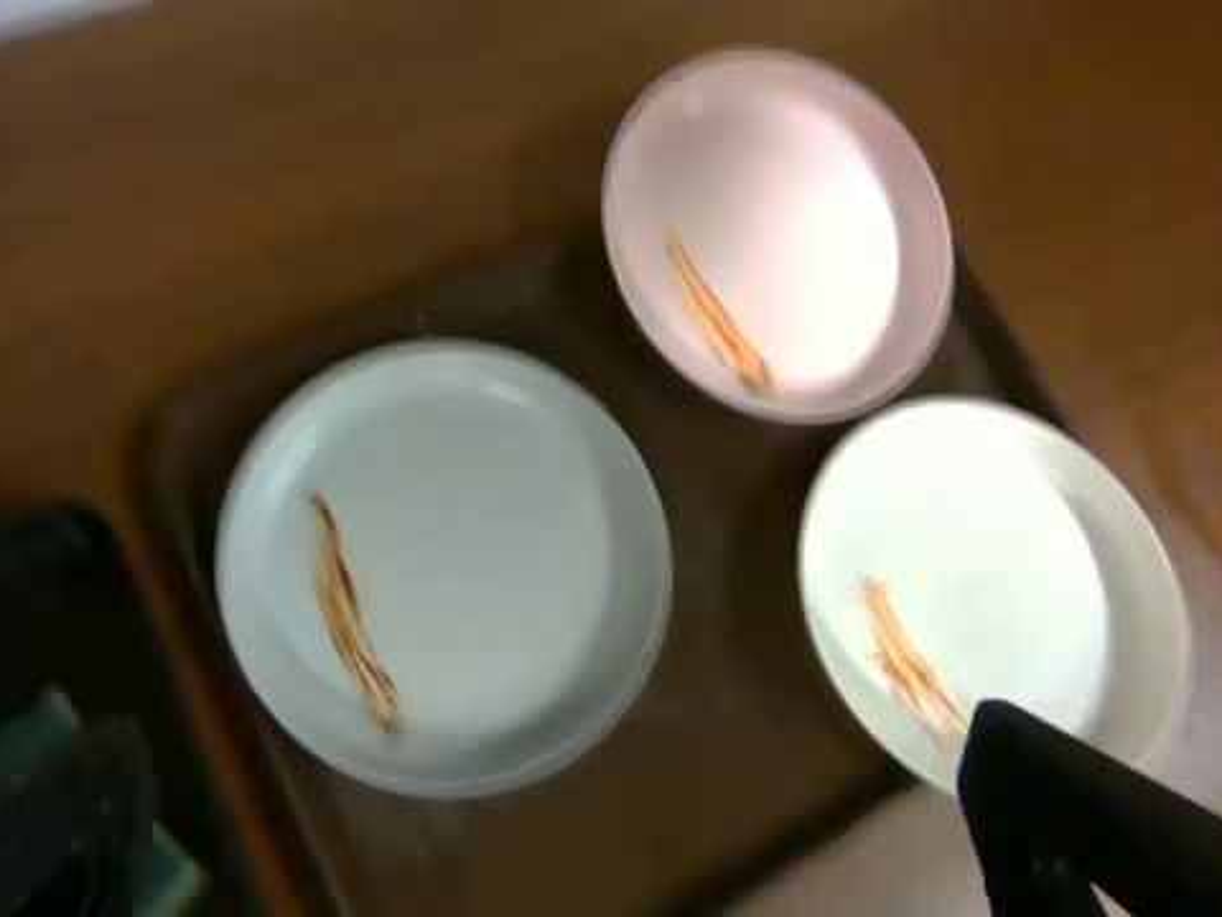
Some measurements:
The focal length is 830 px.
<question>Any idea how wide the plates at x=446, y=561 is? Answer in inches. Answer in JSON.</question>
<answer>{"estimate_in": 8}</answer>
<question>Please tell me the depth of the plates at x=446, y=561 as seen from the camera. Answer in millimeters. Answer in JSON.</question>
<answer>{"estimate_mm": 367}</answer>
